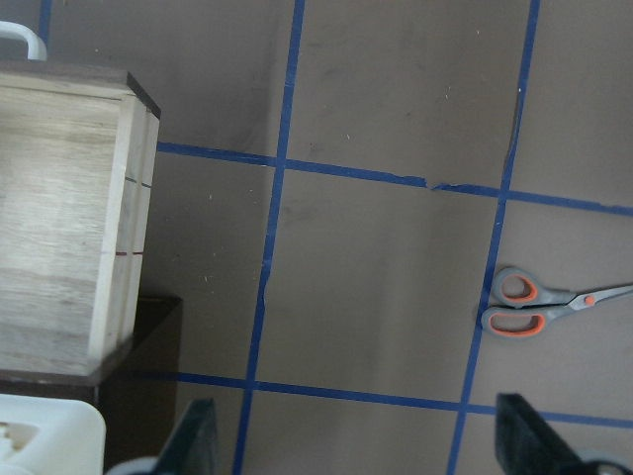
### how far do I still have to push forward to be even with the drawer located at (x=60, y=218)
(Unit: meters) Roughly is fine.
about 0.19 m

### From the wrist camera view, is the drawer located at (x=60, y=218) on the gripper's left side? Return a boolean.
true

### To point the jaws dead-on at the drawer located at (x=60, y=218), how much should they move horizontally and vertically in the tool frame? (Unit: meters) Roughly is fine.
left: 0.21 m; up: 0.05 m

